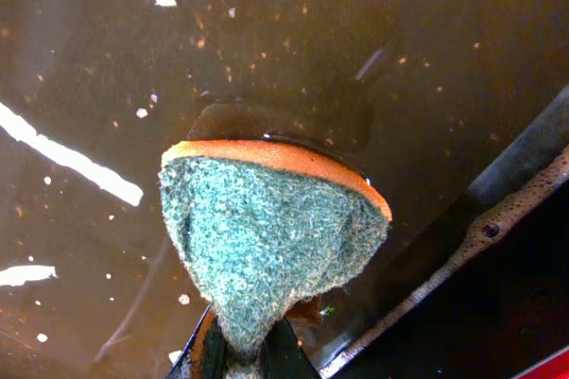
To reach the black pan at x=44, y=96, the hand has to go left.
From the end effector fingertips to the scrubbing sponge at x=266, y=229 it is 1.5in.
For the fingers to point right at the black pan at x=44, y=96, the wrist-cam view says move up.
